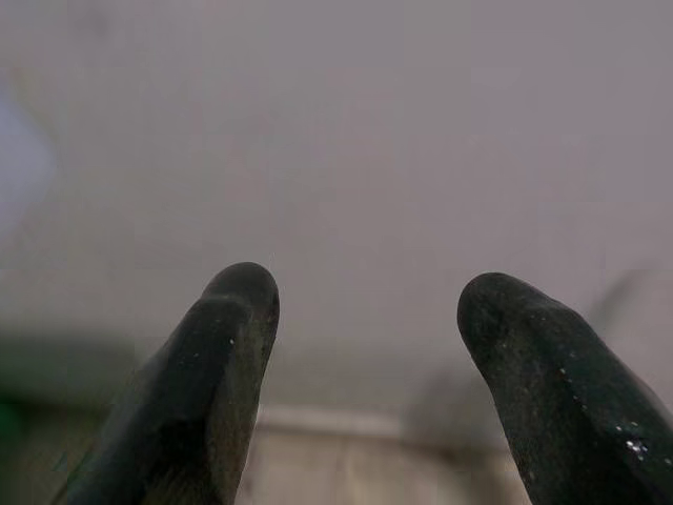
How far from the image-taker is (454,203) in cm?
32.5

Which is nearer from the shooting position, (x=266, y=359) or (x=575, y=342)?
(x=575, y=342)

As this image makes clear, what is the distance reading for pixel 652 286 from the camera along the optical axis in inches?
14.27

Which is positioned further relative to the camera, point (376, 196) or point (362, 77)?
point (376, 196)

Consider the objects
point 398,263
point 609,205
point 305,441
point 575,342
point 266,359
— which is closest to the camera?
point 575,342

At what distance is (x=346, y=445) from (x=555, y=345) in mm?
844

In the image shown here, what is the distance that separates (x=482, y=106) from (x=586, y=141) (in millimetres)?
72

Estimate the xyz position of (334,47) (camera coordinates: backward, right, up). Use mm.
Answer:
(-247, -2, 117)

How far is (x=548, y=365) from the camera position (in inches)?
2.58

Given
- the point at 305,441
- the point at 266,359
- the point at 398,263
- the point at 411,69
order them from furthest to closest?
the point at 305,441
the point at 398,263
the point at 411,69
the point at 266,359

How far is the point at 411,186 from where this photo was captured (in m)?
0.318

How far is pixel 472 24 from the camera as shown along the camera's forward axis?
226 millimetres

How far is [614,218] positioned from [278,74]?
259mm

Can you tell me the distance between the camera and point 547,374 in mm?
66

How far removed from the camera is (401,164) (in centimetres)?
30.4

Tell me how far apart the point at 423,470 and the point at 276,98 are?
76.3 cm

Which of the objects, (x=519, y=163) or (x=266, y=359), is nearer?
(x=266, y=359)

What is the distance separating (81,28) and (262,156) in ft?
0.432

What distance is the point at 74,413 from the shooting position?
2.918ft

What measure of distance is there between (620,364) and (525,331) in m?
0.015

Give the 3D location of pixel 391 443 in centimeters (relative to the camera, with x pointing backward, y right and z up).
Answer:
(-80.9, 10.2, -36.4)

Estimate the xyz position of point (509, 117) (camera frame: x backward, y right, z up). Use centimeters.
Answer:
(-26.4, 10.6, 8.2)

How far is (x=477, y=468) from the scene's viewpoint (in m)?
0.806
